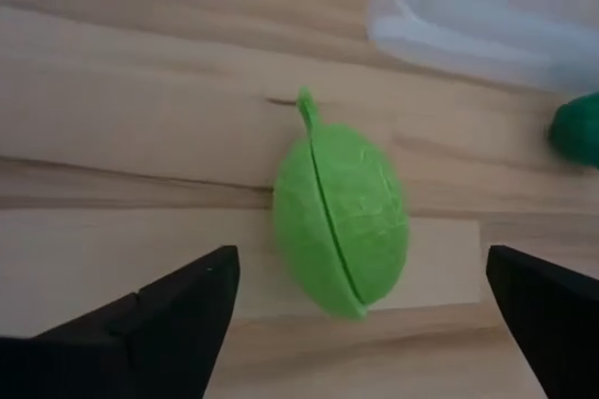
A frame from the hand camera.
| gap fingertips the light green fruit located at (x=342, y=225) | 0.6 in |
